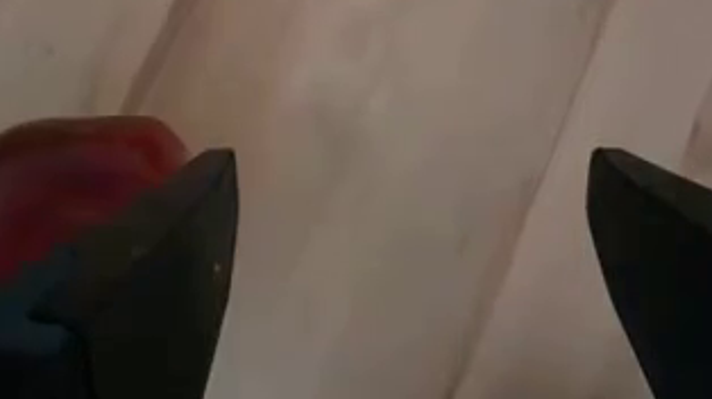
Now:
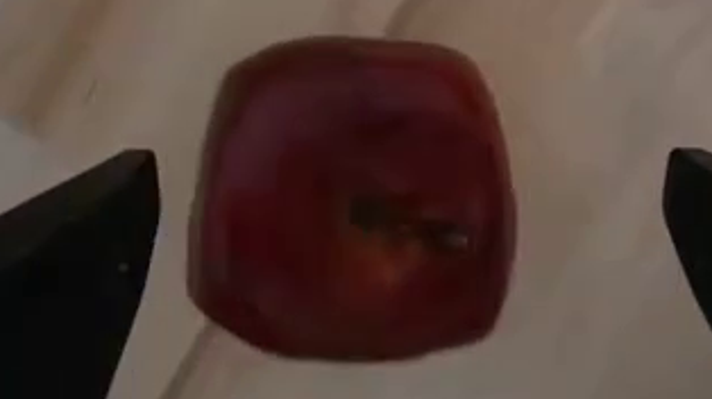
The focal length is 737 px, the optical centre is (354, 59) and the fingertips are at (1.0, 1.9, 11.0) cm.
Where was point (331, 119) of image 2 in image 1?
[45, 192]
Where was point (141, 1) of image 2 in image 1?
out of view
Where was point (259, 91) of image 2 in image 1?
out of view
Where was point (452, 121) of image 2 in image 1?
[143, 180]
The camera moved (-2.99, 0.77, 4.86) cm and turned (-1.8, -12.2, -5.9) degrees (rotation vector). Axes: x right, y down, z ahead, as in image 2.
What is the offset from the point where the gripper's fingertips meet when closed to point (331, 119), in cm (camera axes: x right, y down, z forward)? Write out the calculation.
In image 1: (45, 192)
Lens distortion: small
Without the rotation = (45, 192) rotated by (1.8, 12.2, 5.9) degrees = (208, 138)
Shift in x = 208 - 331 = -123 px
Pixels from centre = 208 - 354 = -146 px
Depth = (focal length * move right - pixels from centre * move ahead) / shift = (737 * (-2.99) - (-146) * 4.86) / (-123) = (-2203.63 - (-709.56)) / (-123) = -1494.07 / (-123) = 12.1 cm
Right of the camera = (x - centre x) * depth / focal length = (331 - 354) * 12.1 / 737 = -0.4 cm
Down from the camera = (y - centre y) * depth / focal length = (119 - 59) * 12.1 / 737 = 1.0 cm
From the fingertips = (right, down, depth) - fingertips = (-0.4, 1.0, 12.1) - (1.0, 1.9, 11.0) = (-1.4, -0.9, 1.1) cm
Between the fingers? maybe
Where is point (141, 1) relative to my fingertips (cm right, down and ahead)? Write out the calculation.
In image 1: out of view, so can't triangulate
Depth by eye: about 19.6 cm
Right of the camera = (x - centre x) * depth / focal length = (141 - 354) * 19.6 / 737 = -5.7 cm
Down from the camera = (y - centre y) * depth / focal length = (1 - 59) * 19.6 / 737 = -1.5 cm
From the fingertips = (right, down, depth) - fingertips = (-5.7, -1.5, 19.6) - (1.0, 1.9, 11.0) = (-6.7, -3.4, 8.6) cm
Between the fingers? no
